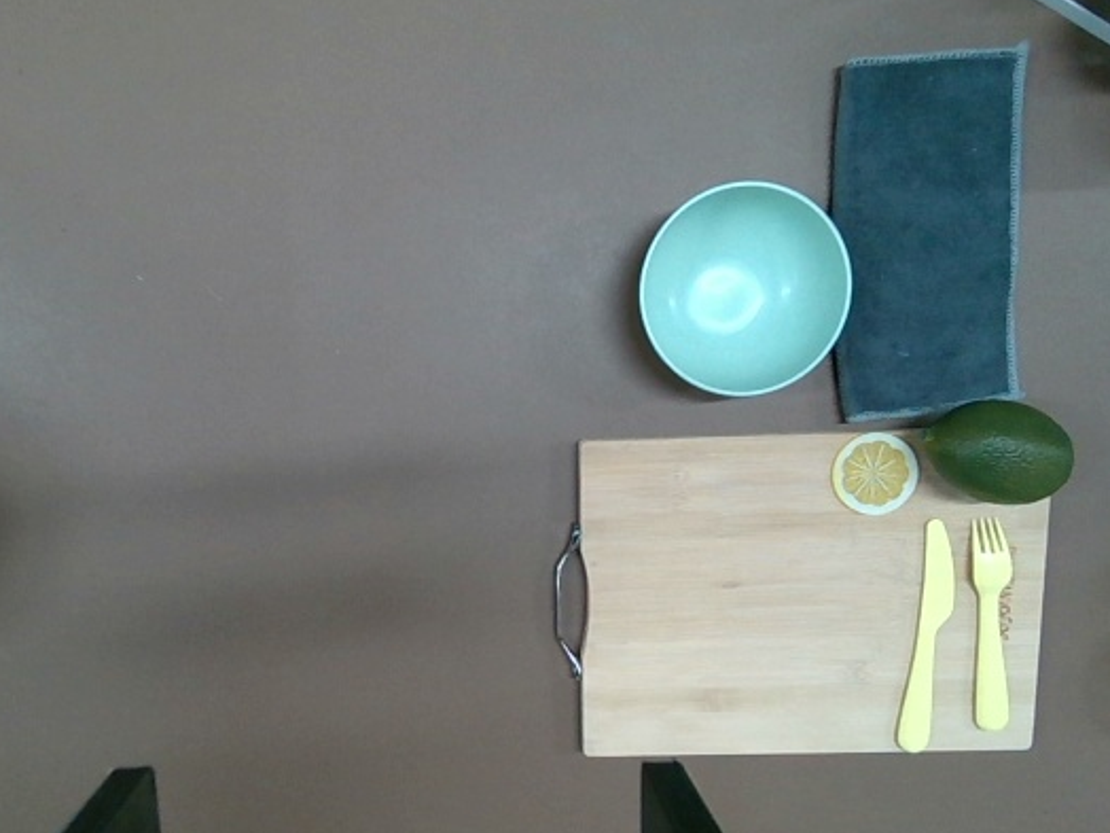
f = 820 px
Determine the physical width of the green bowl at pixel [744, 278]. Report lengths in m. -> About 0.132 m, judging by the image.
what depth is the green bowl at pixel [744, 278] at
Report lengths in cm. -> Roughly 55.5 cm from the viewpoint.
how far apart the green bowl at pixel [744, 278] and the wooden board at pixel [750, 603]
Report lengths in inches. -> That's roughly 9.0 in.
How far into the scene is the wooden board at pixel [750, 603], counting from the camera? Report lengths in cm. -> Approximately 59.0 cm.
